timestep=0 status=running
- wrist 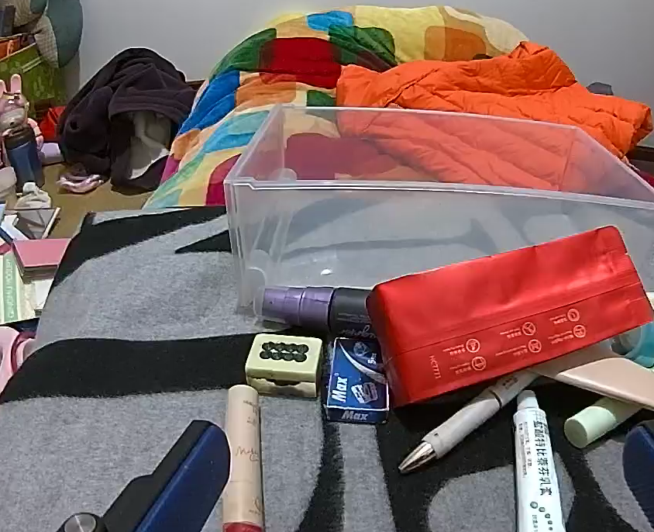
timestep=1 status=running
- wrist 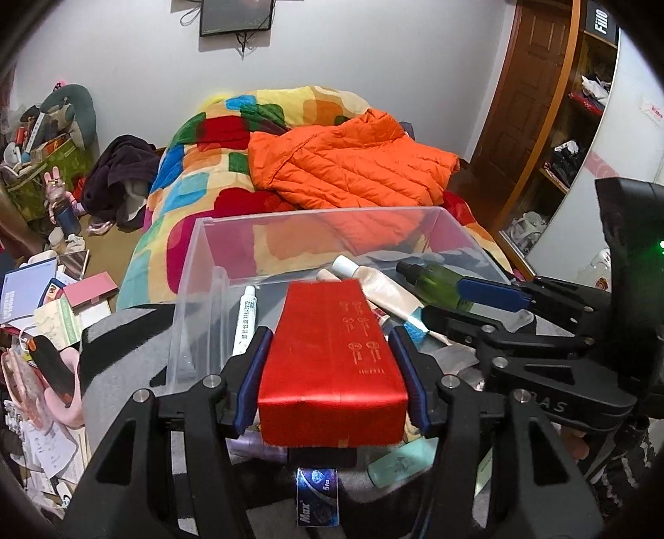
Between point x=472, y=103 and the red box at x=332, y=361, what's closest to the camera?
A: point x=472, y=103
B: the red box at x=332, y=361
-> B: the red box at x=332, y=361
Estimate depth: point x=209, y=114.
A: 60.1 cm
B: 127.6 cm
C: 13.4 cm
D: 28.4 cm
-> A: 60.1 cm
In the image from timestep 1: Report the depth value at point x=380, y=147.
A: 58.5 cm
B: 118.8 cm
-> A: 58.5 cm
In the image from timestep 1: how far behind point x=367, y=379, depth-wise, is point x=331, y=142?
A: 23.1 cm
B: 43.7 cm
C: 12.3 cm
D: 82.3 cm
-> B: 43.7 cm
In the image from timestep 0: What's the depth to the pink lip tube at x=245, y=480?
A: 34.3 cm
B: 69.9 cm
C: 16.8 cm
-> C: 16.8 cm
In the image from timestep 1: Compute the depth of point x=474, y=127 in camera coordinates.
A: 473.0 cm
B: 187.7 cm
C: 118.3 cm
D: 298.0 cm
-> B: 187.7 cm
